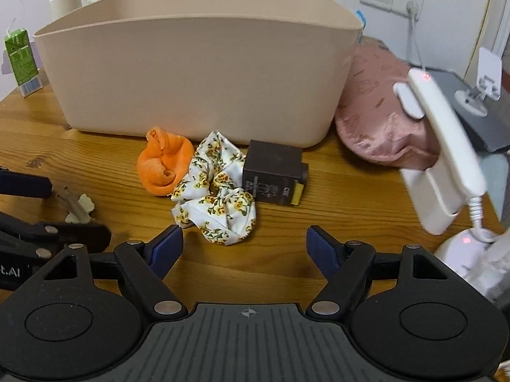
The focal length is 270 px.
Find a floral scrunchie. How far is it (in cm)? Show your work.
Position in the image: (220, 200)
Edges: (187, 172), (256, 212)
Size in the image = √((256 − 187)² + (212 − 172)²) = 80 px
Physical size ≈ 5.5 cm
Depth = focal length × physical size ÷ size in the image = 270 × 5.5 ÷ 80 = 18.6 cm
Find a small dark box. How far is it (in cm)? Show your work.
Position in the image: (273, 177)
Edges: (243, 168), (307, 179)
Size in the image = √((307 − 243)² + (179 − 168)²) = 65 px
Physical size ≈ 4.4 cm
Depth = focal length × physical size ÷ size in the image = 270 × 4.4 ÷ 65 = 18.3 cm
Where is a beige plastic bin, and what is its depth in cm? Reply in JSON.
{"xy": [196, 71], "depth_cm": 17.6}
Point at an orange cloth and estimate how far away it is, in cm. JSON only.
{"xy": [164, 164], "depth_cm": 19.7}
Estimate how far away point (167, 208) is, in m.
0.189
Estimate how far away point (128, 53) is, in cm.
16.5
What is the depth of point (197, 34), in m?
0.153
